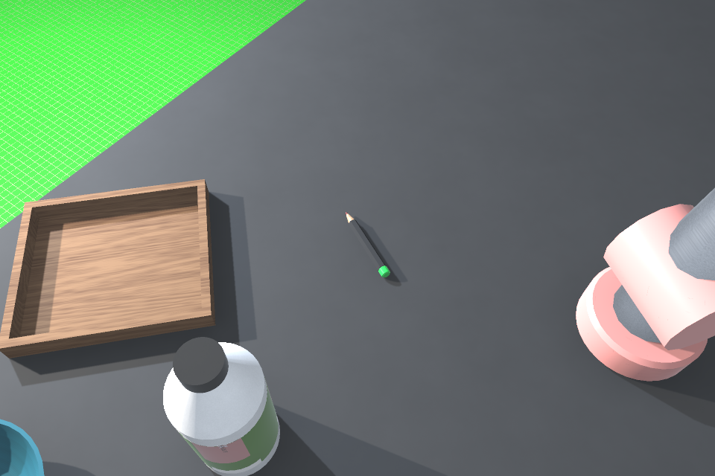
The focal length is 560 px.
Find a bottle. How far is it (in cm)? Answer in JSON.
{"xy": [222, 406], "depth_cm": 34.2}
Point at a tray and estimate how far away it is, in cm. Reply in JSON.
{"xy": [110, 268], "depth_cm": 53.9}
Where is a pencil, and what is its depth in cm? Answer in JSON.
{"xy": [368, 247], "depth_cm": 55.1}
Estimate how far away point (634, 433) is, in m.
0.460
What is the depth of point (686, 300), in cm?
40.0
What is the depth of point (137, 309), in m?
0.514
